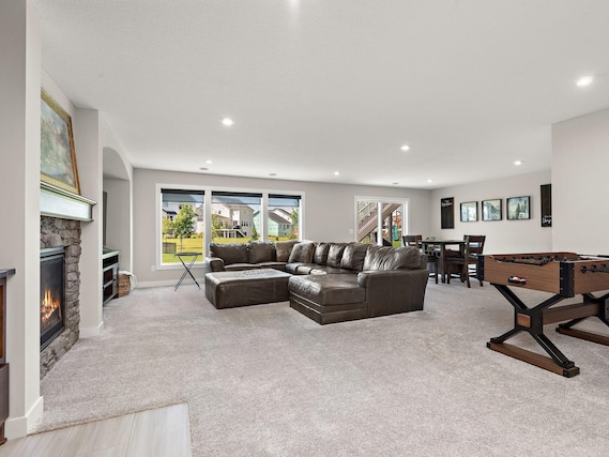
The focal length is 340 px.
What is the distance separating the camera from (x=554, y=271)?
2421 mm

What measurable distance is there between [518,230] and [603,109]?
14.7 feet

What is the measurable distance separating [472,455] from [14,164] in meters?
2.69

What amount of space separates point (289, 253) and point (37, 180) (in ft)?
17.5

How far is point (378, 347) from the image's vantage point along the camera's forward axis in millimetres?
2996

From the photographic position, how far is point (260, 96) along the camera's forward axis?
10.3ft

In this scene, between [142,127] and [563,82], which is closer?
[563,82]

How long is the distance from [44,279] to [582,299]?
506cm

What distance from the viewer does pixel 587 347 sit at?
2899 millimetres

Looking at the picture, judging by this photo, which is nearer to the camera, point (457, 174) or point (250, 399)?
point (250, 399)

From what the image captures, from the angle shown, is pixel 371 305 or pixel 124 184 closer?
pixel 371 305

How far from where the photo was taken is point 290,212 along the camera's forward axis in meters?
8.16

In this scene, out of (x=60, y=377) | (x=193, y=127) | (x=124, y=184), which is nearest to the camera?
(x=60, y=377)

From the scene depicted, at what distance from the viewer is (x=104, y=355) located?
293cm

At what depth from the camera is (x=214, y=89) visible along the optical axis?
2995 mm

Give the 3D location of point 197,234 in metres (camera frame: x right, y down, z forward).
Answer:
(-2.28, 0.14, 7.30)

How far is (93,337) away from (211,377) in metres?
1.74

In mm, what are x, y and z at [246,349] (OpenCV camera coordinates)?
(-510, 1077, 3010)

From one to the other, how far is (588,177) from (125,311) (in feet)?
18.7

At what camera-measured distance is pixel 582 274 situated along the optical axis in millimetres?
2432

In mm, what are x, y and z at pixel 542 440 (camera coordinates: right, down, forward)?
(1191, 1062, 1627)

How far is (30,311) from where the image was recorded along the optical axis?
6.26 ft

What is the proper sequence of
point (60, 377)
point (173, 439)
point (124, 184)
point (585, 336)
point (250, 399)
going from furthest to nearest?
point (124, 184) > point (585, 336) > point (60, 377) > point (250, 399) > point (173, 439)
